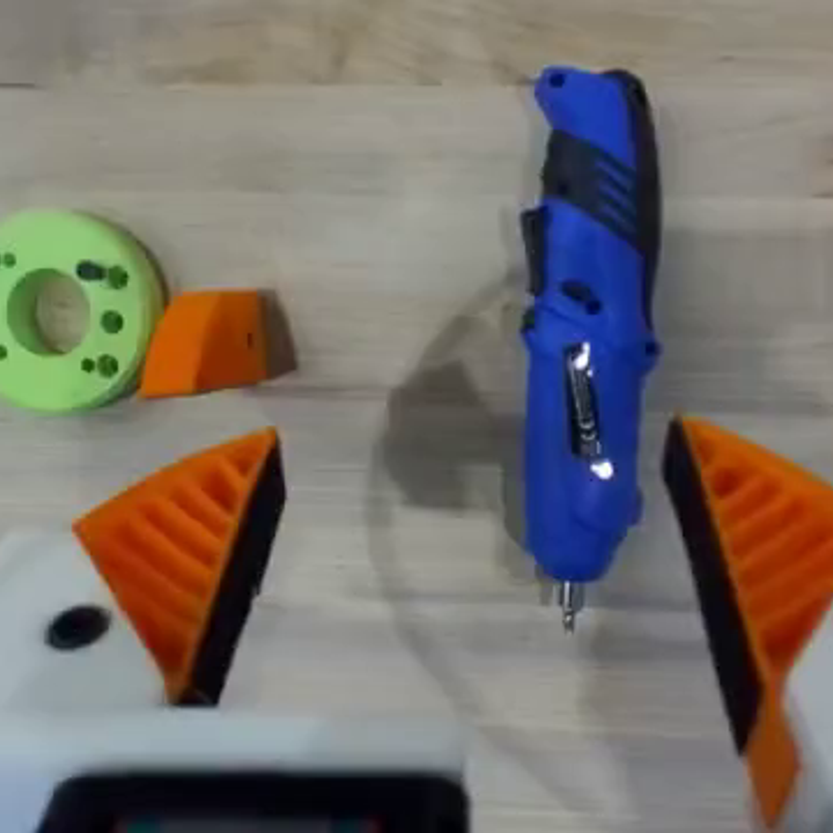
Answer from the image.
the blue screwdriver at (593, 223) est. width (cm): 5.2
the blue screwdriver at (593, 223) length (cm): 19.7
